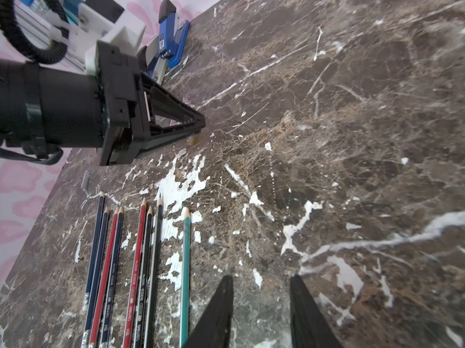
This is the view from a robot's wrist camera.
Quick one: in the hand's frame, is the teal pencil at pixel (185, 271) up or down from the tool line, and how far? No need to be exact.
down 8 cm

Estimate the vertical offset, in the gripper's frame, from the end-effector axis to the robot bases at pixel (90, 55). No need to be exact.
up 10 cm

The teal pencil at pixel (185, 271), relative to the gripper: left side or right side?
left

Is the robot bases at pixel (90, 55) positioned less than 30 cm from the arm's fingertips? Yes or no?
yes

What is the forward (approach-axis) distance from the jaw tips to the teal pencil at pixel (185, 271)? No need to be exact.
around 7 cm

